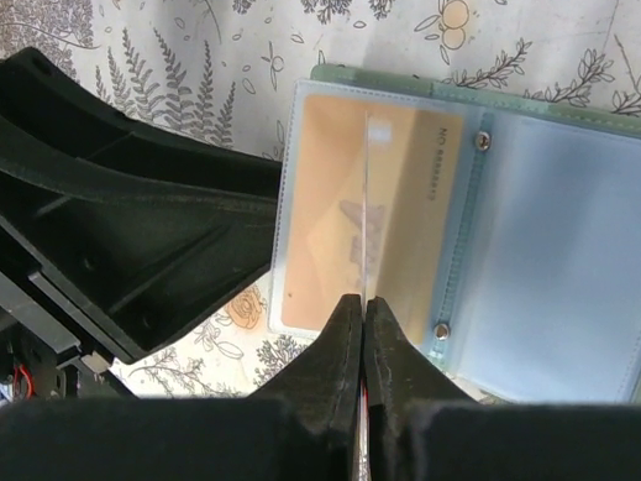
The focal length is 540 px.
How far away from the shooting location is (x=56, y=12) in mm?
353

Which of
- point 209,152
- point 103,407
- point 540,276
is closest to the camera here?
point 103,407

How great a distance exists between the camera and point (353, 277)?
19.2cm

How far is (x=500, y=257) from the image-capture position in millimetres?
179

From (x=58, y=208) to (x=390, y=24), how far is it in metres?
0.131

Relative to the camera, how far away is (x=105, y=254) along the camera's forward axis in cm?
18.4

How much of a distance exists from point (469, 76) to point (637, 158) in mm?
61

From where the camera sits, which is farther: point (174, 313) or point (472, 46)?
point (174, 313)

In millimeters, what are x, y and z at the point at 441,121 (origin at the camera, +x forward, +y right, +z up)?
(173, 40, 39)

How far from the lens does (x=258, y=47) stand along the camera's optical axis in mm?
242

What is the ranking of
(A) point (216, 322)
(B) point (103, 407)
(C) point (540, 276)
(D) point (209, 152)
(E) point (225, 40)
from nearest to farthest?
1. (B) point (103, 407)
2. (C) point (540, 276)
3. (D) point (209, 152)
4. (E) point (225, 40)
5. (A) point (216, 322)

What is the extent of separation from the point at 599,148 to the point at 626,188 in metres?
0.014

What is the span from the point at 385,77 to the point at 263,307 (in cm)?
12.7

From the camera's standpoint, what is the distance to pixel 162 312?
0.655 ft

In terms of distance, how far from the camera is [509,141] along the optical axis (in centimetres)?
17.1

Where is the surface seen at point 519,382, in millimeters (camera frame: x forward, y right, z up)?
(180, 69, -50)

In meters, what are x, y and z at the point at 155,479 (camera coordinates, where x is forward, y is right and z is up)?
(0.032, -0.010, -0.014)

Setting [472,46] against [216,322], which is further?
[216,322]

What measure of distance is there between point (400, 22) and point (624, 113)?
0.085 m

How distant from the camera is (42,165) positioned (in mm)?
166

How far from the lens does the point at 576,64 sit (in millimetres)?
157

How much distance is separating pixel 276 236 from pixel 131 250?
4.9 centimetres

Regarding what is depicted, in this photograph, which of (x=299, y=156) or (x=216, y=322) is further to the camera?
(x=216, y=322)
